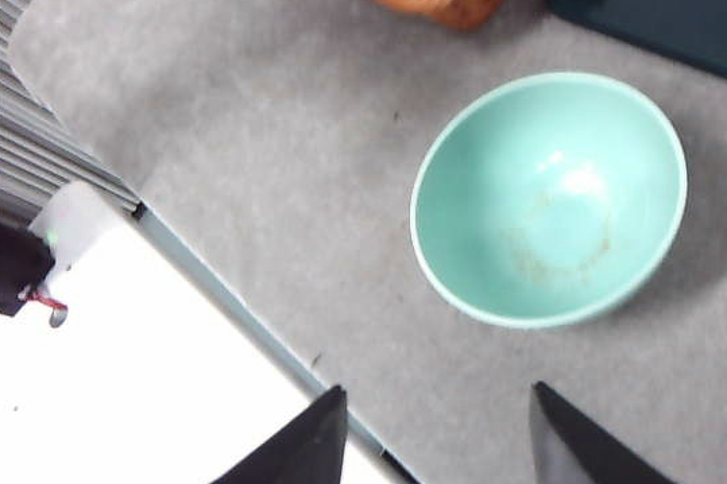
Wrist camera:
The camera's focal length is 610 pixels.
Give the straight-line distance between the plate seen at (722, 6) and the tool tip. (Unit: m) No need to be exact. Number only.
0.29
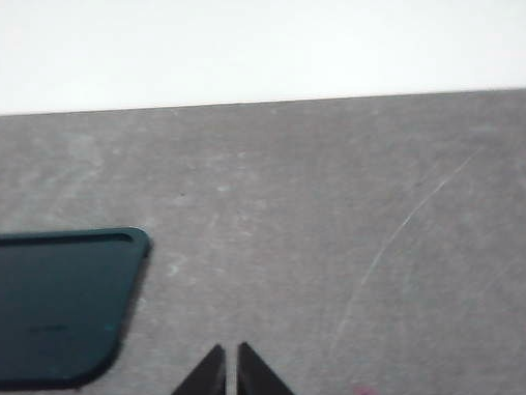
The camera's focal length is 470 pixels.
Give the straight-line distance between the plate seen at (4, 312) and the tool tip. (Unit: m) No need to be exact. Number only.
0.25
